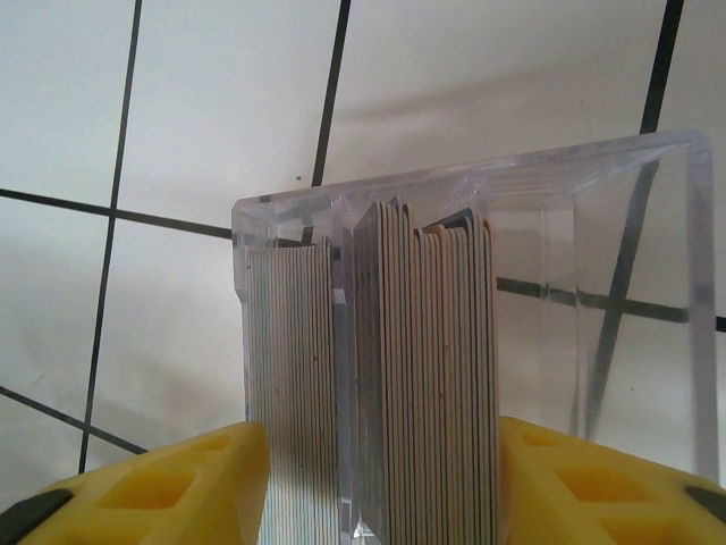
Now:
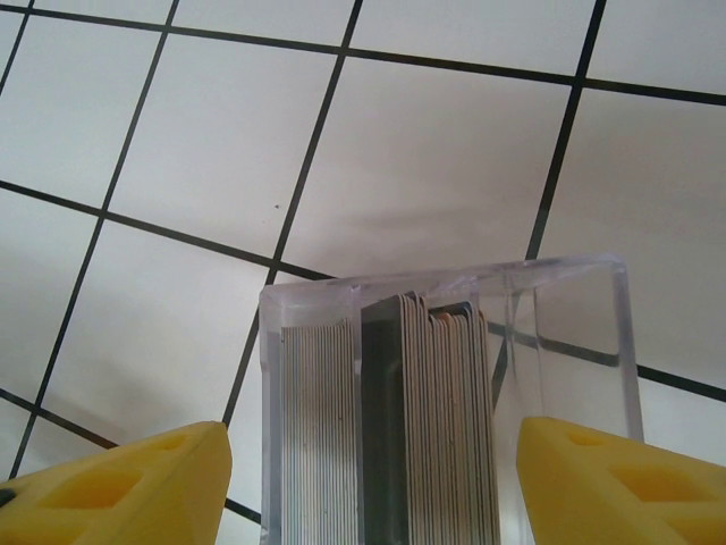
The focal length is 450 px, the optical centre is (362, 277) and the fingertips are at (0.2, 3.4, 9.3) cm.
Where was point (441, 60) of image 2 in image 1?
out of view
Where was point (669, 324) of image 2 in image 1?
out of view
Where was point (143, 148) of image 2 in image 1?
[140, 113]
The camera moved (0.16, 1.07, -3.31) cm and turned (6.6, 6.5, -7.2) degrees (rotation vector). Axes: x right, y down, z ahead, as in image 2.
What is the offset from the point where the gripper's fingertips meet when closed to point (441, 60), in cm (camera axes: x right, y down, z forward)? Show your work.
In image 1: out of view, so can't triangulate
Estimated depth ≈ 18.7 cm
Right of the camera = (x − centre x) × depth / focal length = (441 − 362) × 18.7 / 450 = 3.3 cm
Down from the camera = (y − centre y) × depth / focal length = (60 − 277) × 18.7 / 450 = -9.0 cm
From the fingertips = (right, down, depth) − fingertips = (3.3, -9.0, 18.7) − (0.2, 3.4, 9.3) = (3.1, -12.4, 9.4) cm
Is that point where the fingertips would close? no
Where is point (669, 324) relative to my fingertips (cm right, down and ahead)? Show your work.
In image 1: out of view, so can't triangulate
Estimated depth ≈ 15.2 cm
Right of the camera = (x − centre x) × depth / focal length = (669 − 362) × 15.2 / 450 = 10.4 cm
Down from the camera = (y − centre y) × depth / focal length = (324 − 277) × 15.2 / 450 = 1.6 cm
From the fingertips = (right, down, depth) − fingertips = (10.4, 1.6, 15.2) − (0.2, 3.4, 9.3) = (10.2, -1.8, 5.9) cm
Is that point where the fingertips would close? no
